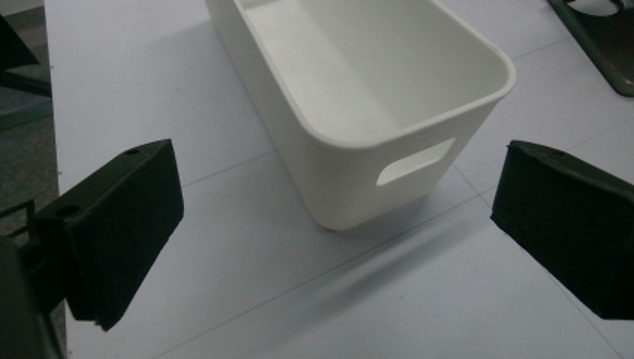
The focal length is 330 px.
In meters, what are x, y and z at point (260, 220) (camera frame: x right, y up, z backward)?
(-0.035, -0.026, -0.205)

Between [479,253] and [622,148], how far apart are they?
0.478 ft

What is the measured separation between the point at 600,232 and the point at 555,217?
0.011 metres

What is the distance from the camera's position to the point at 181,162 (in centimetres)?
23.0

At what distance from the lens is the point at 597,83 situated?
26.7 cm

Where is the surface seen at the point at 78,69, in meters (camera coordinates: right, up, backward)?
(-0.209, 0.097, -0.282)

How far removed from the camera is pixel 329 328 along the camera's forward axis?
171mm

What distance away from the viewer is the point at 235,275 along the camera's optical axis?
187 mm

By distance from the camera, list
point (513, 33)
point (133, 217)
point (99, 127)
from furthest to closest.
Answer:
point (513, 33) > point (99, 127) > point (133, 217)

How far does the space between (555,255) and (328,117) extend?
0.190 metres

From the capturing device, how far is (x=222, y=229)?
20.2 cm

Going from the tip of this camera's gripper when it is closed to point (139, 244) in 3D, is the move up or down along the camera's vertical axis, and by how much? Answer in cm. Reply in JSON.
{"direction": "down", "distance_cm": 2.0}

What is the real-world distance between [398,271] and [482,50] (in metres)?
0.122

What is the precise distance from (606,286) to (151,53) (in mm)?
339

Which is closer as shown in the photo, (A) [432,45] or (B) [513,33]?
(A) [432,45]

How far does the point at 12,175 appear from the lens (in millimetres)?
999

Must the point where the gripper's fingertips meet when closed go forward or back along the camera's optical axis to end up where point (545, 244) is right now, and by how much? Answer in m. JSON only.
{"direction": "back", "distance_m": 0.031}

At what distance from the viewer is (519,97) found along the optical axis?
258 mm

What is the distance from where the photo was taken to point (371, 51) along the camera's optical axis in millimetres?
240

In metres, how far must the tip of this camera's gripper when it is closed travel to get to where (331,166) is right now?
0.020

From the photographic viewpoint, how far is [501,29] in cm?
30.6

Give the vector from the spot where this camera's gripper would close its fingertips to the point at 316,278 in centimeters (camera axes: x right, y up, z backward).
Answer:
(-0.5, -6.1, -7.7)

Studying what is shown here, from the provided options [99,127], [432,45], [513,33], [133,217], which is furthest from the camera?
[513,33]

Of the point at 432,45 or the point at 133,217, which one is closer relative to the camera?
the point at 133,217

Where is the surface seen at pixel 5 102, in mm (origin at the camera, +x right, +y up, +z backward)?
(-1086, 269, -1124)

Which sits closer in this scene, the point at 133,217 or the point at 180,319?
the point at 133,217

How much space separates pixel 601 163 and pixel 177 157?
29.9 centimetres
